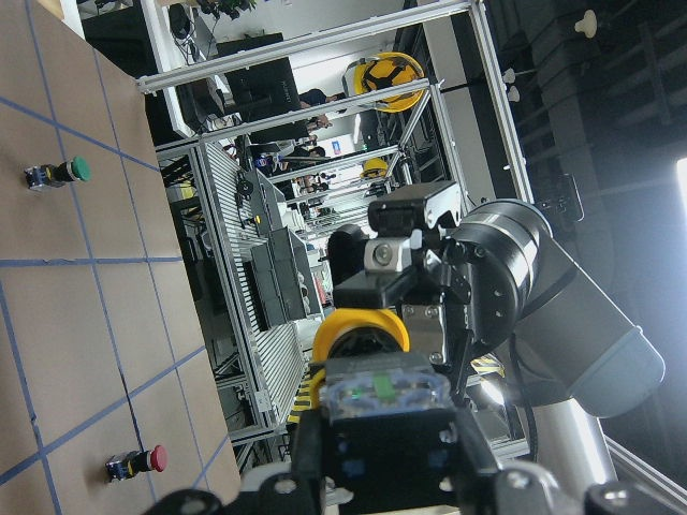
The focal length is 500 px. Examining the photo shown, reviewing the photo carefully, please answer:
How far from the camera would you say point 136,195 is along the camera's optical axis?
1.114 meters

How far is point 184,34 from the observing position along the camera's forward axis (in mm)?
2168

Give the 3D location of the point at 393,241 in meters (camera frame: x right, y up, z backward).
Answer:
(0.020, 0.007, -0.213)

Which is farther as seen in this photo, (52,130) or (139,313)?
(139,313)

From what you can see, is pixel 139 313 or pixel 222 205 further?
pixel 222 205

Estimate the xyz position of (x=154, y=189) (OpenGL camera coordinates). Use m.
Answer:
(-0.477, 0.174, -1.236)

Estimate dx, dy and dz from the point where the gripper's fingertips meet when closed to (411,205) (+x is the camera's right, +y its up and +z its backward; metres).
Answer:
(0.017, 0.082, -0.066)

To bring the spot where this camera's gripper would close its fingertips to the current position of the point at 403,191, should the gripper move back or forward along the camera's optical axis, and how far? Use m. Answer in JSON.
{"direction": "forward", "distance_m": 0.093}

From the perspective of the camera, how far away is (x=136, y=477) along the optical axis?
0.816 metres

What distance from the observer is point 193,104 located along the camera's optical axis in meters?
1.954

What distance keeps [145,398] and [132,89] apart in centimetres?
78.9

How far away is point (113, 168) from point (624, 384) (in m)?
0.990

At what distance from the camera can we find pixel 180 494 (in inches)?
4.11

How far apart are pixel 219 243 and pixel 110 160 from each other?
2.722 ft

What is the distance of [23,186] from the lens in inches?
27.87

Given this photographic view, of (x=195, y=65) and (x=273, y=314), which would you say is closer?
(x=195, y=65)

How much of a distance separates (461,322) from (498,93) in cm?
117.2

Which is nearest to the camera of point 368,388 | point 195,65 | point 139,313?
point 368,388

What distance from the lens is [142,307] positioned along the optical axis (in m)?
1.003

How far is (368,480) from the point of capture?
0.130 meters

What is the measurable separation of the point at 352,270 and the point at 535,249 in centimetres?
13.7

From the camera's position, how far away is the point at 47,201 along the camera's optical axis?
2.495ft

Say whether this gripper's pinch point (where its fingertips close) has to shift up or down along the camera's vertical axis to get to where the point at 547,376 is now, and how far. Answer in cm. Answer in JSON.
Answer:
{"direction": "down", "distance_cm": 4.6}

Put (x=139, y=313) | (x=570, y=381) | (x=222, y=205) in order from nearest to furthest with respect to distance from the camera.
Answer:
(x=570, y=381), (x=139, y=313), (x=222, y=205)

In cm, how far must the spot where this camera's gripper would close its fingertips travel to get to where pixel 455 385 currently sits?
6.6

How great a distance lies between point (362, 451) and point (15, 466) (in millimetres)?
604

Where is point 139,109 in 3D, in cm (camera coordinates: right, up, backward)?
(-52.9, 38.2, -126.9)
